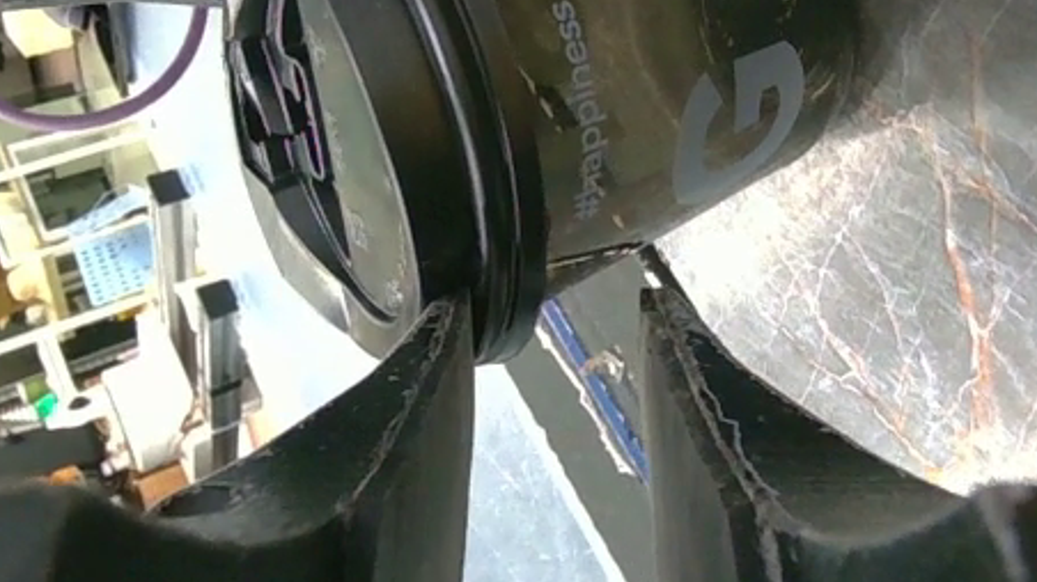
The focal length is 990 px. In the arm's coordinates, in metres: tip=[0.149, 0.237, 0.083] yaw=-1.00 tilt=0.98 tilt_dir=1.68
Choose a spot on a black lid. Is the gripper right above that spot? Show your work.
Black lid: at (377, 79)
Spot straight below the gripper: (560, 307)
Offset right in the image ≈ -0.016 m
Offset up in the image ≈ 0.036 m
Image right, in the arm's axes = (cos(yaw), sin(yaw)) = (cos(-1.00), sin(-1.00)) = (0.540, -0.841)
Image up, in the arm's axes = (-sin(yaw), cos(yaw)) = (0.841, 0.540)
Move = offset right × image right + offset up × image up = -0.016 × (0.540, -0.841) + 0.036 × (0.841, 0.540) = (0.022, 0.033) m
Goal = tip + move = (0.149, 0.237) + (0.022, 0.033) = (0.171, 0.270) m
Distance to move = √(0.022² + 0.033²) = 0.040 m
Lined up (within 0.02 m)? 0.040 ≥ 0.02, so no
